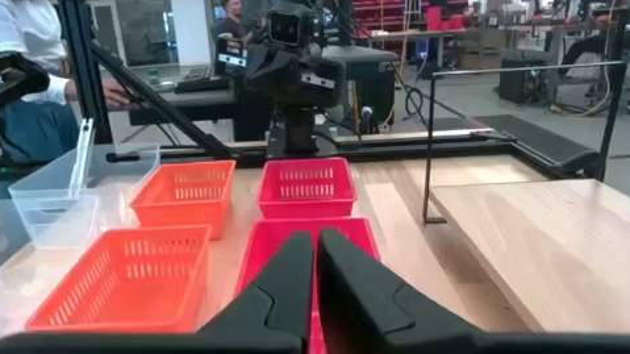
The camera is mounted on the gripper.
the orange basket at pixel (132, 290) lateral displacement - left by 6 inches
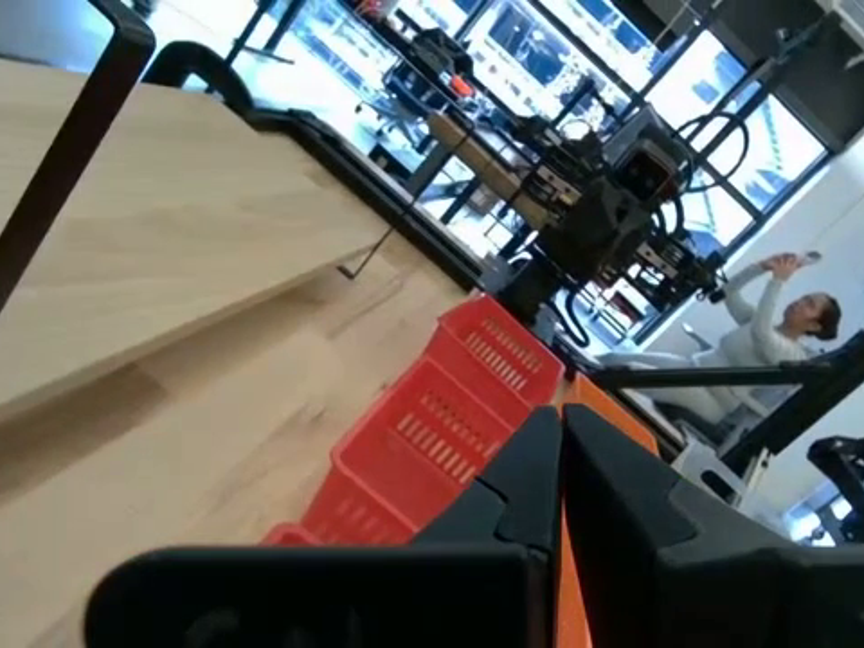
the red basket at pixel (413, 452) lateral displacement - left by 3 inches
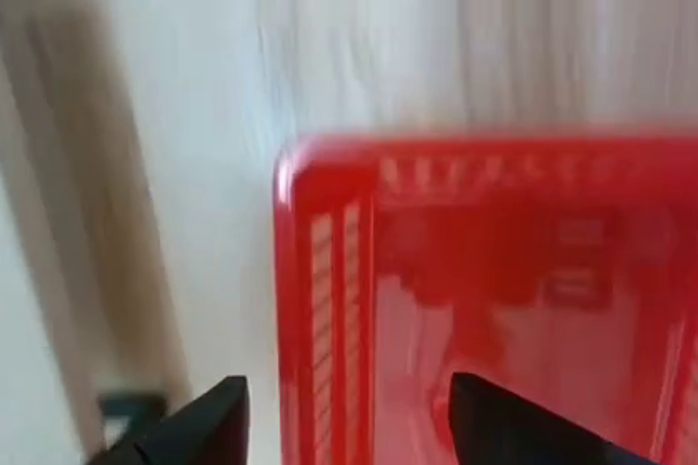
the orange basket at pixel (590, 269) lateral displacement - right by 3 inches
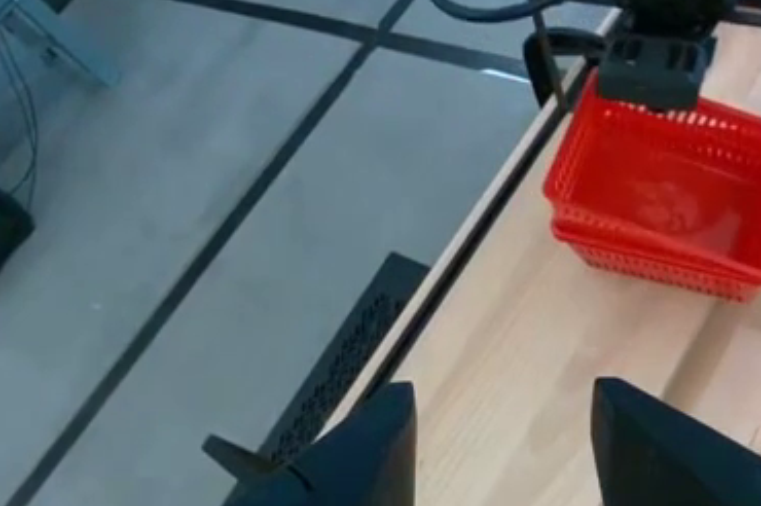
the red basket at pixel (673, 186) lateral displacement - right by 7 inches
